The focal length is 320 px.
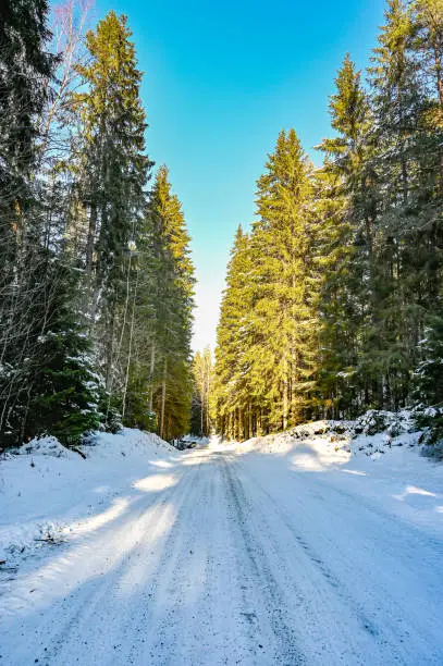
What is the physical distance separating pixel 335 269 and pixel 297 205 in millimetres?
4976

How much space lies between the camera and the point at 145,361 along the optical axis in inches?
848

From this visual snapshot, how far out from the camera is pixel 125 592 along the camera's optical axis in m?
2.55

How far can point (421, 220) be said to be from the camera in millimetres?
10695

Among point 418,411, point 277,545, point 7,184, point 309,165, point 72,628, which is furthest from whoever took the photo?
point 309,165

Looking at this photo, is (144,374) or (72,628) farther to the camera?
(144,374)

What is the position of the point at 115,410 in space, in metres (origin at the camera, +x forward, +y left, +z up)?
(13.38, 4.39, -3.24)

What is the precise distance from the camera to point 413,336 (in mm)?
13008

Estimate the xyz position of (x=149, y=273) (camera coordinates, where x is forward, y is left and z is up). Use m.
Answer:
(19.27, 4.30, 3.55)

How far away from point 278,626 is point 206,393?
6171 centimetres

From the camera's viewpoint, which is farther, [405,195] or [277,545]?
[405,195]

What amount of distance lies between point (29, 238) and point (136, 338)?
10.7 metres

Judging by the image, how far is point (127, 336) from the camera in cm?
1798

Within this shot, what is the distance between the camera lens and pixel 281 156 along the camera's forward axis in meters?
19.0

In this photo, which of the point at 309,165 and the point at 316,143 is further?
the point at 309,165

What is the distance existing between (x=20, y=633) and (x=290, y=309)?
1624cm

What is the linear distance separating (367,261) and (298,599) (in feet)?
46.4

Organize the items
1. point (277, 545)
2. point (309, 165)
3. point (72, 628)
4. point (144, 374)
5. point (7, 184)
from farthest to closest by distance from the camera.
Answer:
point (309, 165) → point (144, 374) → point (7, 184) → point (277, 545) → point (72, 628)

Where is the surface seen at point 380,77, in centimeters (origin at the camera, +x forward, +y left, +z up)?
(1399, -691, 1110)

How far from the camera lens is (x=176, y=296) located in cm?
2430

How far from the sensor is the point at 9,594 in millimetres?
2561

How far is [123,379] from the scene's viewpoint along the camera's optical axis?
1827 centimetres

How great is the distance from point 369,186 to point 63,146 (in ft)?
40.7
